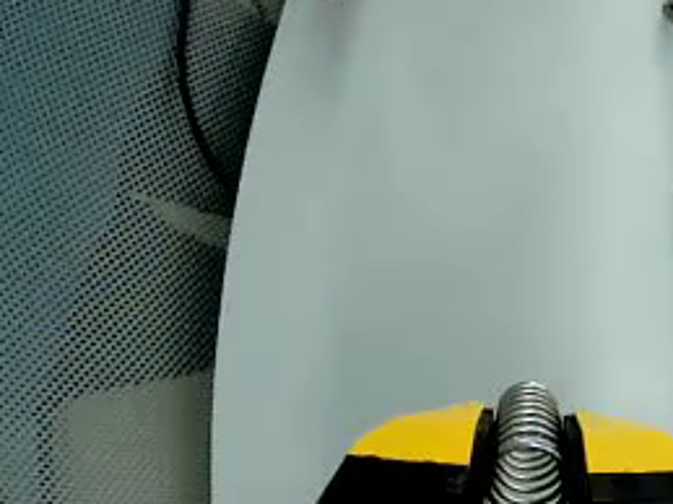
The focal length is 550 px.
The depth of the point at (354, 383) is 23.1 centimetres.
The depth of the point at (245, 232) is 26.3 centimetres.
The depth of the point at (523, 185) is 21.8 centimetres.
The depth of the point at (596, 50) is 21.5 centimetres.
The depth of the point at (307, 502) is 23.0 centimetres.
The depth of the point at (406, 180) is 23.7 centimetres.
